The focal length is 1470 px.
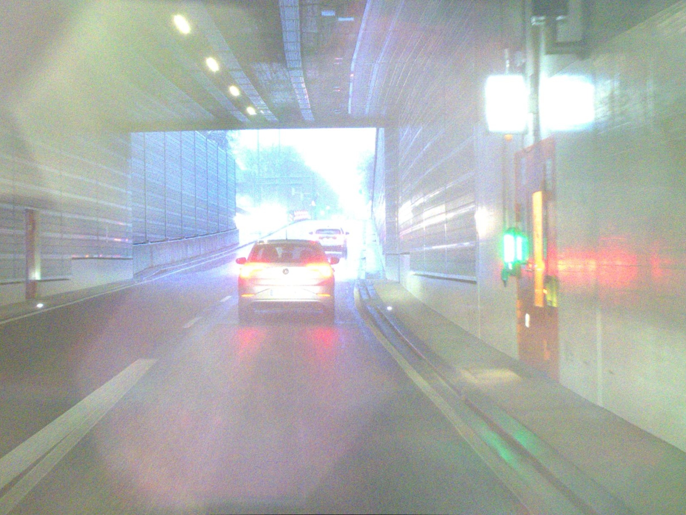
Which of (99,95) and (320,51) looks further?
(99,95)

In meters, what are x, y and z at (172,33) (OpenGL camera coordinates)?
(-2.90, 3.79, -24.96)

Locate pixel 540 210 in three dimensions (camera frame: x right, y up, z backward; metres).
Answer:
(2.17, 0.51, -16.22)

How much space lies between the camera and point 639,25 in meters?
11.3

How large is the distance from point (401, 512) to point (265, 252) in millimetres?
16914

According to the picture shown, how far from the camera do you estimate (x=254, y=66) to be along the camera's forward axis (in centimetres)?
3094

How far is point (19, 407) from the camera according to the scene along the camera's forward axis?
12.5 meters

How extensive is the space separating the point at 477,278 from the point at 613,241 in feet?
34.5

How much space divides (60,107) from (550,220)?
20.7 metres

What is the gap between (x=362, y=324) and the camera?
24231 mm

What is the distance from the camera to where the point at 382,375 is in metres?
15.3

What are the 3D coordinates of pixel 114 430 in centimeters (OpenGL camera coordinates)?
(-174, -130, -1117)

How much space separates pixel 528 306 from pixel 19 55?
14514 mm

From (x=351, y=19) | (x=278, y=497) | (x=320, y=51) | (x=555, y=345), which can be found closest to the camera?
(x=278, y=497)

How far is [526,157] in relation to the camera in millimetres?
17136

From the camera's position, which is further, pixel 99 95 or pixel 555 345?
pixel 99 95

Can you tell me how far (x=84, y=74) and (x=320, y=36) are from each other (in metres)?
6.92

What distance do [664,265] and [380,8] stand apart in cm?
1322

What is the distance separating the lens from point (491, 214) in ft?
68.0

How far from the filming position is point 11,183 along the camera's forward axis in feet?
95.5

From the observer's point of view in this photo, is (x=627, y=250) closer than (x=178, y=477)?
No

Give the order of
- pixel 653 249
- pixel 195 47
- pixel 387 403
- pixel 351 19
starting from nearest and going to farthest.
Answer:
pixel 653 249
pixel 387 403
pixel 351 19
pixel 195 47

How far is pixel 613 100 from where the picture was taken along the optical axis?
39.4ft
